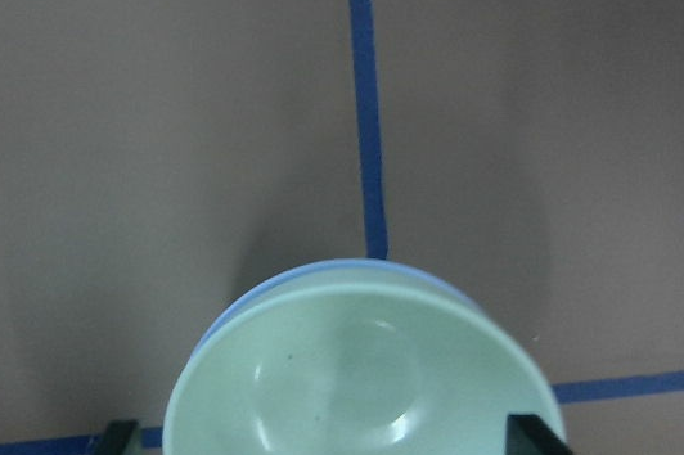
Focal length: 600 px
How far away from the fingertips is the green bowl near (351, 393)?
4.5 inches.
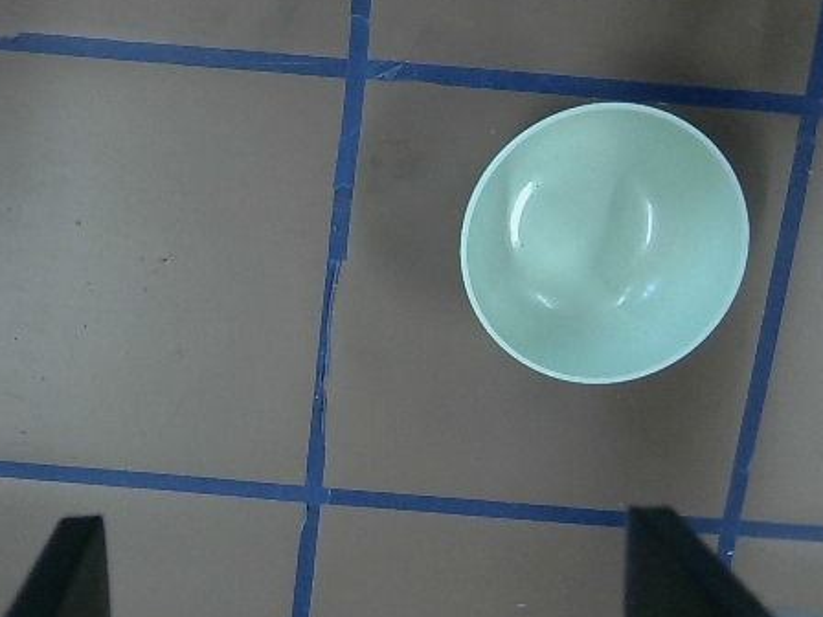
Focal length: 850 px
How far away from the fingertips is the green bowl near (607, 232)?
13.0 inches.
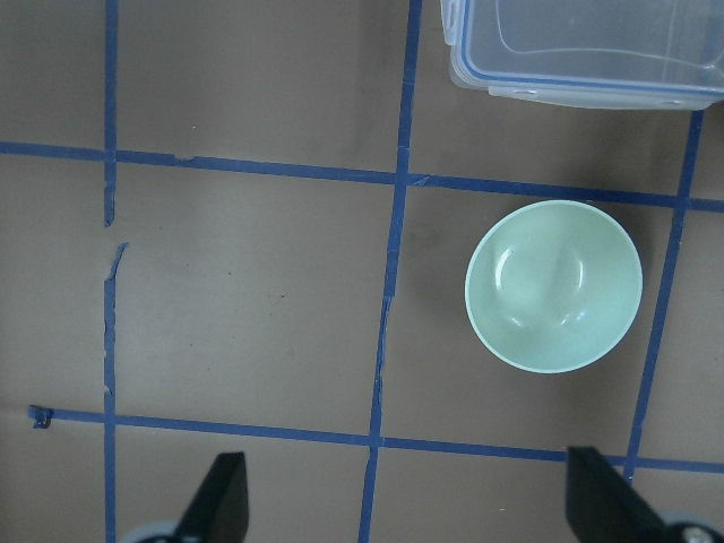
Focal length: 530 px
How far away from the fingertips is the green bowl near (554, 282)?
13.1 inches.
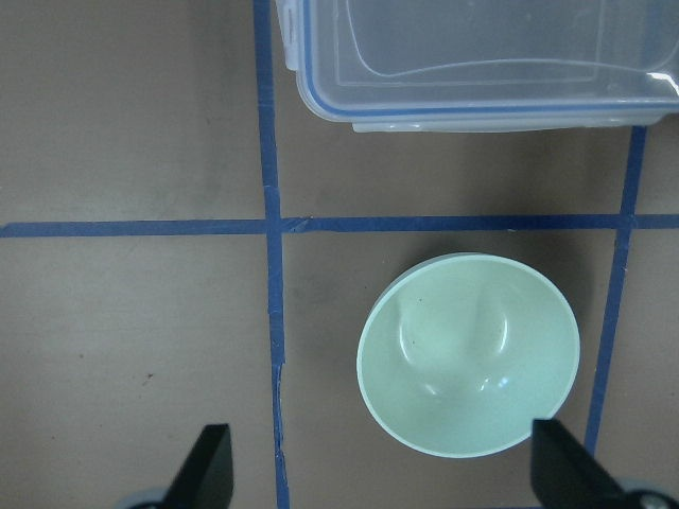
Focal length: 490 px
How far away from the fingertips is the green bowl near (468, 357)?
8.2 inches.
